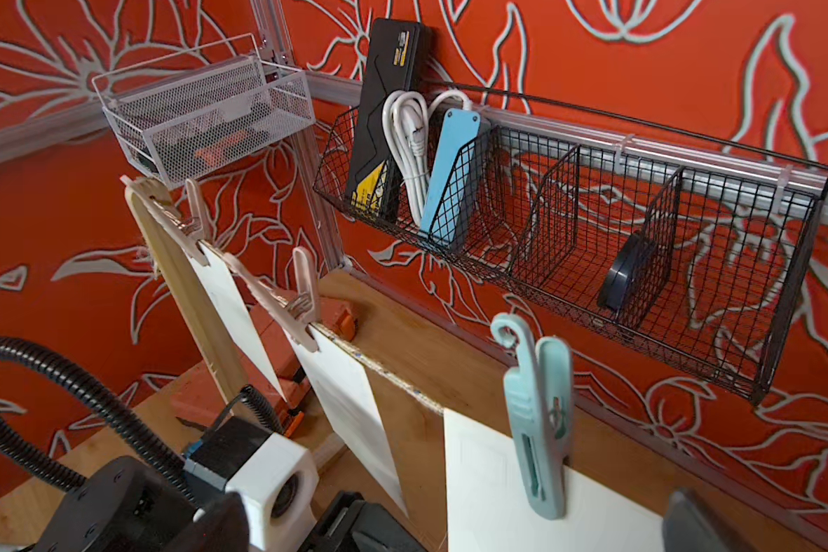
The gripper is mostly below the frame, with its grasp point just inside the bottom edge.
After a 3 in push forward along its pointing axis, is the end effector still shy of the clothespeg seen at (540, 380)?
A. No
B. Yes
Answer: A.
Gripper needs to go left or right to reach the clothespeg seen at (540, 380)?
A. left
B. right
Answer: B.
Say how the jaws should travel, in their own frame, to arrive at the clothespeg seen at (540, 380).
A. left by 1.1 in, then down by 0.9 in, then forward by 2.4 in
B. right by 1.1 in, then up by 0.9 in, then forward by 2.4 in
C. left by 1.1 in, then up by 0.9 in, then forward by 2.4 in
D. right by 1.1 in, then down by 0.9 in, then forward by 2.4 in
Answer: D.
